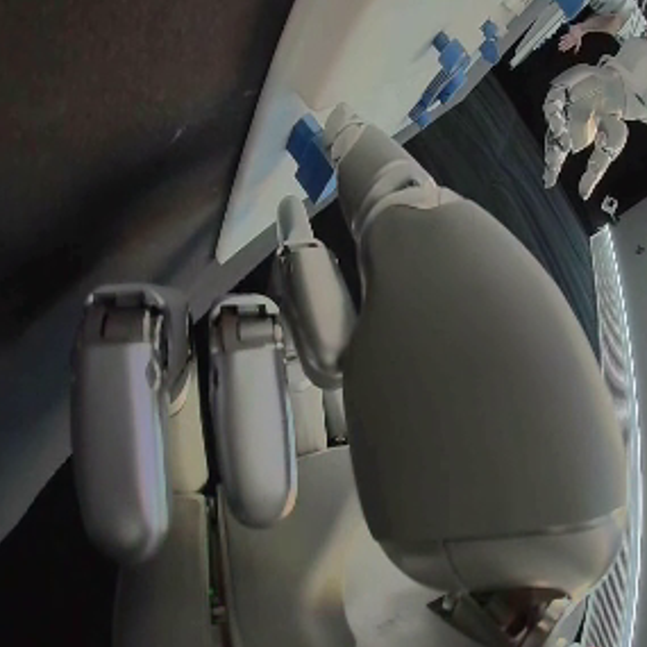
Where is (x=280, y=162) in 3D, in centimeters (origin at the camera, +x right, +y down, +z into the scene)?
(-2.3, -6.3, 14.3)

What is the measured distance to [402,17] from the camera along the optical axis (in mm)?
75

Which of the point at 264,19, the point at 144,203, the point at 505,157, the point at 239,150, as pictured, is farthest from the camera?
the point at 505,157

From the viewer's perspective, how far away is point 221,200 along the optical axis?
0.14 m

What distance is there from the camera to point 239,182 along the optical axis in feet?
0.42

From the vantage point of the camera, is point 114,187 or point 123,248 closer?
point 114,187

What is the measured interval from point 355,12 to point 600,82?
40.3 centimetres

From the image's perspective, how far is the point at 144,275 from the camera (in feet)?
0.41

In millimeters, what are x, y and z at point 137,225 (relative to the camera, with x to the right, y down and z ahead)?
(-67, -25, 97)

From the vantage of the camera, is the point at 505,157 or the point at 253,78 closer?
the point at 253,78

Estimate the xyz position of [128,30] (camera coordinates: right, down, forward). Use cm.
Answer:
(-4.1, -4.3, 4.3)

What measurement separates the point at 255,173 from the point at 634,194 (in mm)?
3219

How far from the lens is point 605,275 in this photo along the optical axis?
177.6cm

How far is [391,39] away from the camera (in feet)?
0.28

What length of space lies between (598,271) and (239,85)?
114.42 inches

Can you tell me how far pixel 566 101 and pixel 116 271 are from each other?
0.45m

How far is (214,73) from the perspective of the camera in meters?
0.07

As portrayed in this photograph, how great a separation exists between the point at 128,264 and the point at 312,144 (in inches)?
3.32

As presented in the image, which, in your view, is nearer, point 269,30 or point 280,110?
point 269,30

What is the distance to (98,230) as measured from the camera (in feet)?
0.27

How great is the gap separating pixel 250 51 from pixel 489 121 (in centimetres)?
200.3

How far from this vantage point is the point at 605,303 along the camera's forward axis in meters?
1.68

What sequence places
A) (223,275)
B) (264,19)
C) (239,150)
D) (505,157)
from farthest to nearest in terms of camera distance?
(505,157) > (223,275) > (239,150) > (264,19)
